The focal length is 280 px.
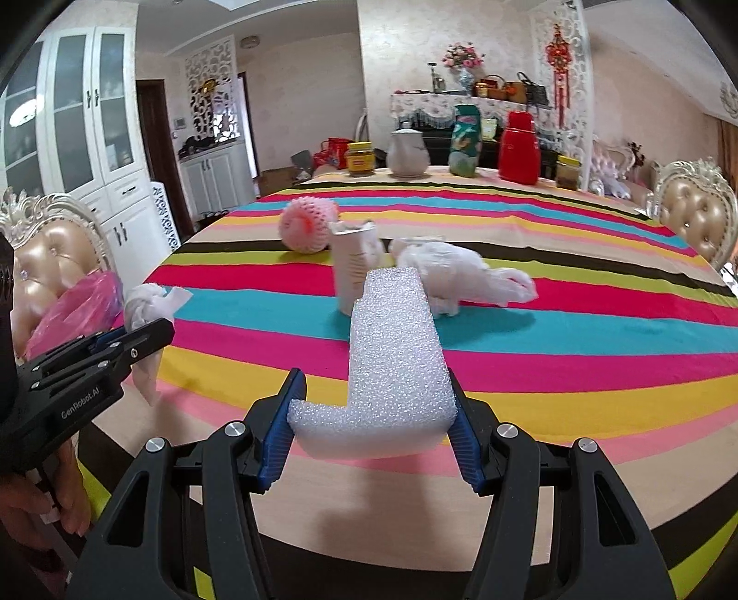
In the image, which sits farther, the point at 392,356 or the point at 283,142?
the point at 283,142

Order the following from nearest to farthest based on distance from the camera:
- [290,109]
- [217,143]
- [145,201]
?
[145,201] → [217,143] → [290,109]

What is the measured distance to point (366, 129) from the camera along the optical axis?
97.50 inches

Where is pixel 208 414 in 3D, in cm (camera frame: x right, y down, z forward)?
(-12.6, 8.4, 18.3)

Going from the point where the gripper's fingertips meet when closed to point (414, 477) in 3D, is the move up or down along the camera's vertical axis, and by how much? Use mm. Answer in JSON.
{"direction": "down", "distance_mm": 65}

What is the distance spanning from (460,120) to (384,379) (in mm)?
915

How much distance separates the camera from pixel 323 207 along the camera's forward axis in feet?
1.20

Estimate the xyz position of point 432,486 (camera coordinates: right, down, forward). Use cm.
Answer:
(3.5, 10.4, 13.8)

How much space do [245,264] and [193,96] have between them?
3752mm

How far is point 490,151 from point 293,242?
2237mm

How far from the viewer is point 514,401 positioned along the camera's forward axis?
0.18 metres

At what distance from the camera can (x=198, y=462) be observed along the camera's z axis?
0.195 feet

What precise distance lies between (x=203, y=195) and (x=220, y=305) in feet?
11.08

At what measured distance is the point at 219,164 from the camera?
8.567ft

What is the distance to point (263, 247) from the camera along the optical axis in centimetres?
42.6

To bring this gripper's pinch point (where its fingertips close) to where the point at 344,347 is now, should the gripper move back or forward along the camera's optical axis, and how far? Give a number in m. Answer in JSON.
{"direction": "forward", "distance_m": 0.109}

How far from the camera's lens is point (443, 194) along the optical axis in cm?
60.7

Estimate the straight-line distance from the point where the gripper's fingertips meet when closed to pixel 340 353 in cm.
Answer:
10.7

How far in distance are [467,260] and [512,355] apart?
0.294 feet

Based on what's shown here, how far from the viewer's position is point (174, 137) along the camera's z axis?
91.95 inches

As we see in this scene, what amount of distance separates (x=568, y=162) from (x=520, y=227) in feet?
1.74

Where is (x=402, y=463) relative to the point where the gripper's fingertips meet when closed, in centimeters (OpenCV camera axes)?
(1.8, 5.9, 2.3)

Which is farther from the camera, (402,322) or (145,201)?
(145,201)

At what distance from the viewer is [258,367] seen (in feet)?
0.73

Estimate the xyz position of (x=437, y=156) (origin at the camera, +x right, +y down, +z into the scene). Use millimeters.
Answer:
(534, -1200, 2029)

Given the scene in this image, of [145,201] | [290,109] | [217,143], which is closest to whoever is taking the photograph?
[145,201]
